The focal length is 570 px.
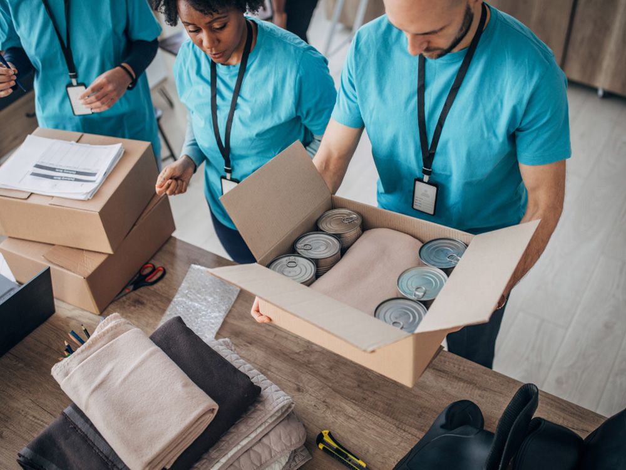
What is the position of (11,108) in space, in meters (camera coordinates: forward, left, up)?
(3.47, 1.84, 0.77)

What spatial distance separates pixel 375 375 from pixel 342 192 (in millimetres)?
2045

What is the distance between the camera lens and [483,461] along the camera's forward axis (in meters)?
1.00

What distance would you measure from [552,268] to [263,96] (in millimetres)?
1794

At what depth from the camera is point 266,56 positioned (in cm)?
160

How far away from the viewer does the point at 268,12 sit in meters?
3.76

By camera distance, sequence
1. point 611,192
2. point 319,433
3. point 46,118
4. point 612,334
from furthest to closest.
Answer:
1. point 611,192
2. point 612,334
3. point 46,118
4. point 319,433

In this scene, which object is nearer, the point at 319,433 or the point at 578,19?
the point at 319,433

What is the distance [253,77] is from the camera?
162 centimetres

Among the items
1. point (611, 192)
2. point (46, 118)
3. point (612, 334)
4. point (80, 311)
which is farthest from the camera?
point (611, 192)

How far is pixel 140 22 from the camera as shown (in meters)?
2.01

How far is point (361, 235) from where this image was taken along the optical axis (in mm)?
1312

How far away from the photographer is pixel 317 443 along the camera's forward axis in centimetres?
121

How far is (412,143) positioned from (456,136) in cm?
11

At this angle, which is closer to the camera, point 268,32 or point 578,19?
point 268,32

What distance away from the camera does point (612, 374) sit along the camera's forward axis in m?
2.31

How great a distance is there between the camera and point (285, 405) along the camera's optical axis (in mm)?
1173

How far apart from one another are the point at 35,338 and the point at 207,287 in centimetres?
46

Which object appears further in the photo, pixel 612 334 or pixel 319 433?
pixel 612 334

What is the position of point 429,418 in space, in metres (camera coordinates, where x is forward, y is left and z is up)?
(1.24, -0.25, -0.40)

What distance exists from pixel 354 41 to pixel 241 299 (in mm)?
717

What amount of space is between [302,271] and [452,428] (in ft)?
1.44

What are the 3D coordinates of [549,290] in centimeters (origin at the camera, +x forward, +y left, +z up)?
(265, -110, -26)
